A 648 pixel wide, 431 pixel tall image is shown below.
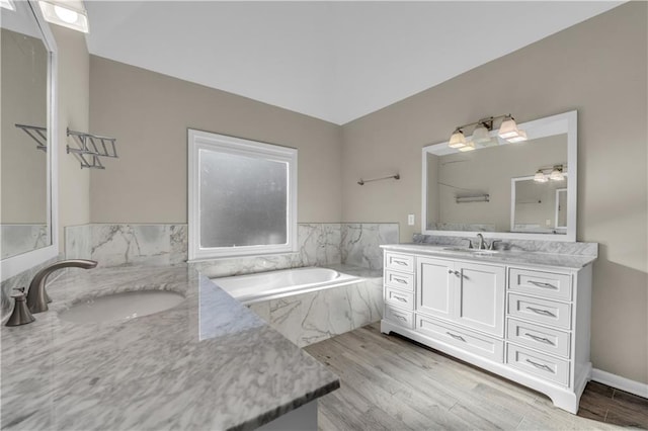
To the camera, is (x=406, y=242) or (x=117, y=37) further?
(x=406, y=242)

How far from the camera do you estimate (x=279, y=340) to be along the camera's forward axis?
67 cm

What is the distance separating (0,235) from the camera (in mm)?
766

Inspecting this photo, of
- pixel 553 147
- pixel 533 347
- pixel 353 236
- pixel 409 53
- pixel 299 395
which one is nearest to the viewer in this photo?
pixel 299 395

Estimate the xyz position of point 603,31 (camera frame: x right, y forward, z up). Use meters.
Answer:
(1.94, 1.85, 1.27)

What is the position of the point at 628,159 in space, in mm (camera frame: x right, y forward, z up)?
(2019, 1778, 373)

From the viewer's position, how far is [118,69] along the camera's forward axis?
2.35 meters

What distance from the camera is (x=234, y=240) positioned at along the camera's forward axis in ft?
10.0

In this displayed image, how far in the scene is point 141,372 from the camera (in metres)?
0.53

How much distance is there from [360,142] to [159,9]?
2.45m

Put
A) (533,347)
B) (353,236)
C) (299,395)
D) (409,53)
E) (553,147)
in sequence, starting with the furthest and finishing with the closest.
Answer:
(353,236) → (409,53) → (553,147) → (533,347) → (299,395)

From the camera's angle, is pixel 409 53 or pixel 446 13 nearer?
pixel 446 13

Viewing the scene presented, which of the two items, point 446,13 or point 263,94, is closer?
point 446,13

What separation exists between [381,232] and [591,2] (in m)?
2.51

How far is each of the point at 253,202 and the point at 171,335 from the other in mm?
2613

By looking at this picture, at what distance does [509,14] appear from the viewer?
6.70 feet

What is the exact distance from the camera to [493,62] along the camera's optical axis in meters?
2.38

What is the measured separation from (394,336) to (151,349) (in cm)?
240

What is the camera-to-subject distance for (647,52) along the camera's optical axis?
170 cm

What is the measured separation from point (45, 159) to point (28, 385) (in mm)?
1116

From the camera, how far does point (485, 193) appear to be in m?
2.51

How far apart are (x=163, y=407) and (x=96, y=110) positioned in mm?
2736

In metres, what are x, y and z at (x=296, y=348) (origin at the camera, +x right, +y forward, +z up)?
(-0.07, 0.63, -0.31)
